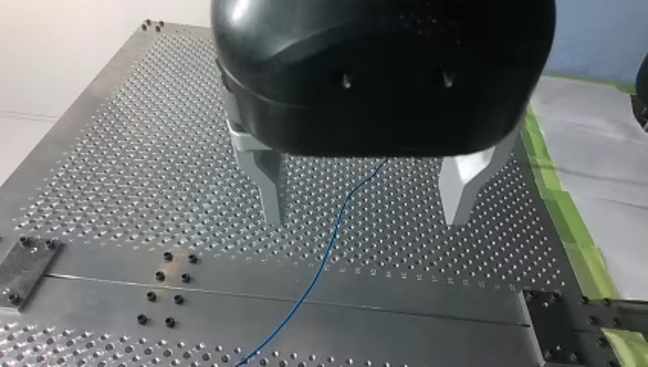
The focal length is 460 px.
1. What distance is pixel (630, 315) from the camera at?
around 58.7 cm
2. farther from camera: pixel (619, 219) or pixel (139, 32)?
pixel (139, 32)
3. What's the distance to pixel (615, 161) from the camera position?
around 86.2 cm
4. How far does the camera sit from pixel (372, 294)?
around 56.7 cm
5. In this picture, how far from the camera is pixel (538, 199)?
around 73.5 cm
6. Could you work out the distance between pixel (615, 161) and pixel (538, 199)?
around 24.6 cm
7. Give me the depth of pixel (589, 302).
around 59.3 cm
8. Pixel (630, 315) and pixel (139, 32): distance?
around 103.3 cm
